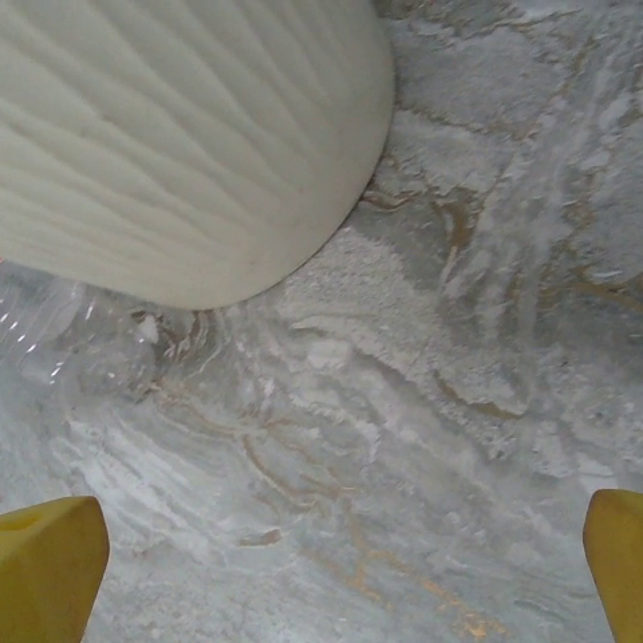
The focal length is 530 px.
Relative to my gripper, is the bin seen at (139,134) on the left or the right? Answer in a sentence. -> In this image, the bin seen at (139,134) sits on the gripper's left.
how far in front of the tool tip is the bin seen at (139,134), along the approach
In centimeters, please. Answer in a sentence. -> The forward offset of the bin seen at (139,134) from the gripper's fingertips along the tool axis is 10.9 centimeters.
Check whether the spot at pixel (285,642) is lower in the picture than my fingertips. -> Yes.
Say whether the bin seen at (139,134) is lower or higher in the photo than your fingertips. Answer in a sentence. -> The bin seen at (139,134) is higher in the photo.
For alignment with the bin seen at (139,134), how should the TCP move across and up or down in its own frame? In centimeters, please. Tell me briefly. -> Go 6.6 centimeters left and 5.5 centimeters up.
